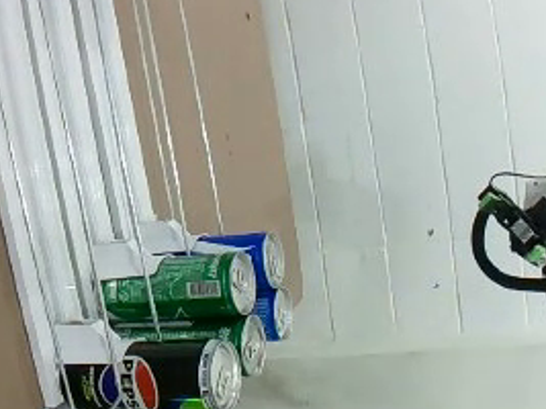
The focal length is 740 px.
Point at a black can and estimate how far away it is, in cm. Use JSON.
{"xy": [168, 377], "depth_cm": 53.0}
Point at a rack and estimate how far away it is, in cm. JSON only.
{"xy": [46, 41], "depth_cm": 58.2}
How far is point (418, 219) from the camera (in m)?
1.961
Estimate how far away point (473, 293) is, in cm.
193.0
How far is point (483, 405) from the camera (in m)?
1.955
